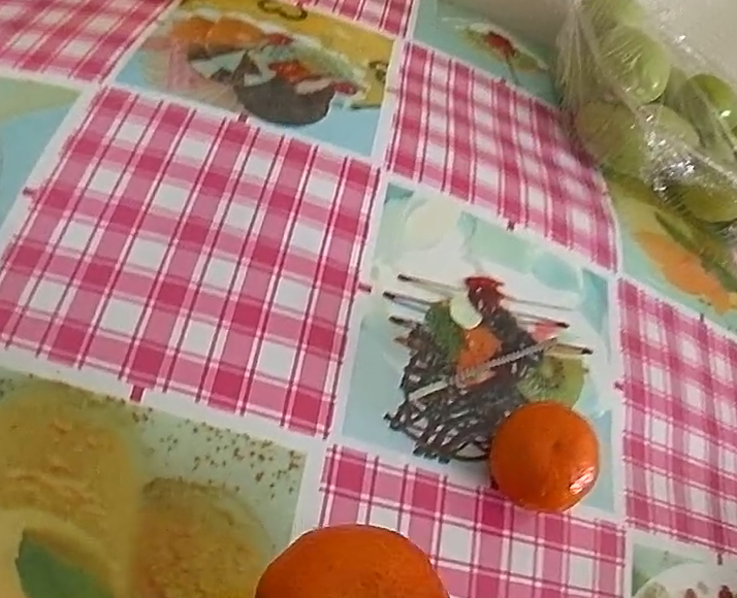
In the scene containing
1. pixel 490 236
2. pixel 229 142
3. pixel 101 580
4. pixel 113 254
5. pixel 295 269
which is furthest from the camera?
pixel 490 236

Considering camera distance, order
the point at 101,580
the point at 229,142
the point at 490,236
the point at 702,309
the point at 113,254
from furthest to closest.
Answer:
the point at 702,309 → the point at 490,236 → the point at 229,142 → the point at 113,254 → the point at 101,580

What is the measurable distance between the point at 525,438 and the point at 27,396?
154 millimetres

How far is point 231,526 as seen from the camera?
0.557 feet

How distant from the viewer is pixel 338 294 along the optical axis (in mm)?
227

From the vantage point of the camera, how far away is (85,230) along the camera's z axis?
20.5 centimetres

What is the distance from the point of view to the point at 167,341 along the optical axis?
19.4cm

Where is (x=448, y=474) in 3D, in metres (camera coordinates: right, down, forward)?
(0.027, 0.058, 0.205)

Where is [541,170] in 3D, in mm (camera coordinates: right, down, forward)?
(88, -69, 316)

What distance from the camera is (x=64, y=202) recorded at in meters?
0.207

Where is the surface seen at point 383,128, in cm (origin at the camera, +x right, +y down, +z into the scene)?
(0.7, -7.9, 28.4)

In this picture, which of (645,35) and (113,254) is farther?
(645,35)

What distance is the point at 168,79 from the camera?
25.6 cm

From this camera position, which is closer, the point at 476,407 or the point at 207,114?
the point at 476,407

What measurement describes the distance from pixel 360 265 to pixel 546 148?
15.7 cm

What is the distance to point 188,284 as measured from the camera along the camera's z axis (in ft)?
0.682

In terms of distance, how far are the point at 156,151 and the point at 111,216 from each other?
1.43 inches

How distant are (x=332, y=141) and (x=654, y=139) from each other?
0.169m

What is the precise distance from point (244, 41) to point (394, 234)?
0.130 meters

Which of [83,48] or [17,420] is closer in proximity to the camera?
[17,420]

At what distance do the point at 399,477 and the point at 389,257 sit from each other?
0.287 feet

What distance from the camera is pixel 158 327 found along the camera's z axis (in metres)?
0.195

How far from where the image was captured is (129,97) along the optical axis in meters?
0.243
